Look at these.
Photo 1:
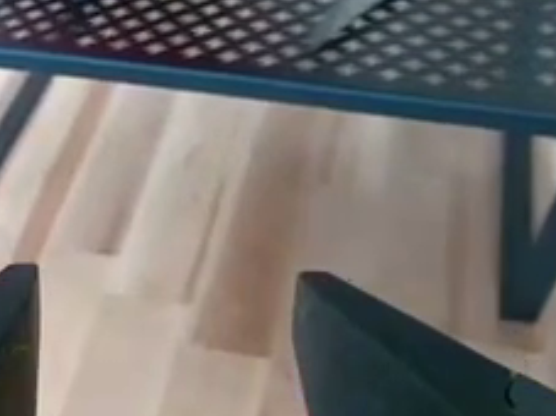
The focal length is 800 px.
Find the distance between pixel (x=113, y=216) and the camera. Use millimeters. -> 451 mm
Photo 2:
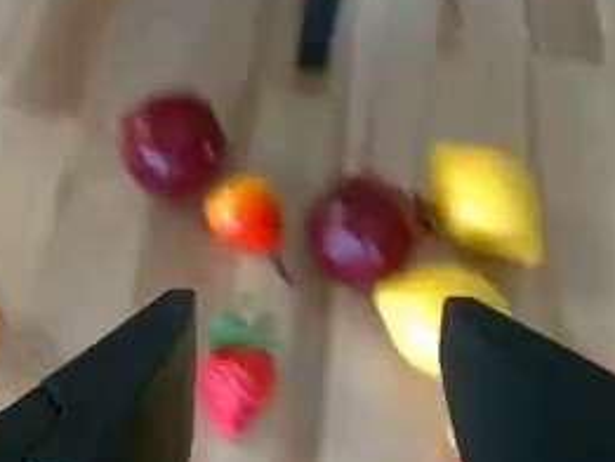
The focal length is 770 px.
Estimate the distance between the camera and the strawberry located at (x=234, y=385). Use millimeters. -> 289 mm
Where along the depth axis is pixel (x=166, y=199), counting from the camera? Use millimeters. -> 349 mm
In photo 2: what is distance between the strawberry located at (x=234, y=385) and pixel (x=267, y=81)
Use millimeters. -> 166 mm
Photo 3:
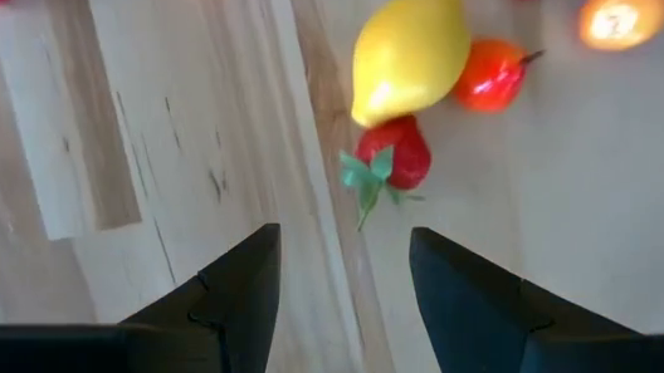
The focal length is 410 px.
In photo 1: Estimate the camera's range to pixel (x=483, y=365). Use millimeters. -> 83 mm
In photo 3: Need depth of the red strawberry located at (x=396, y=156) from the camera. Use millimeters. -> 168 mm
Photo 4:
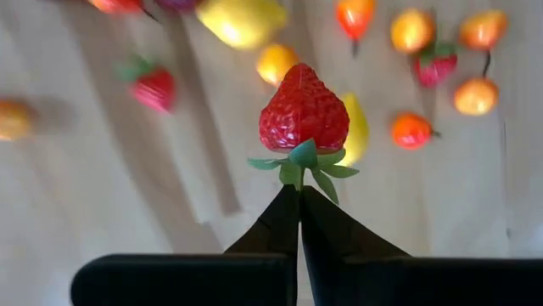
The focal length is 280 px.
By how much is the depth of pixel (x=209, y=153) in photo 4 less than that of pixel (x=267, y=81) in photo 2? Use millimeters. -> 142 mm
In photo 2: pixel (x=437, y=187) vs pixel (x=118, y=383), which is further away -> pixel (x=437, y=187)
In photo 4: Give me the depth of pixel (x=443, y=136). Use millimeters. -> 264 mm
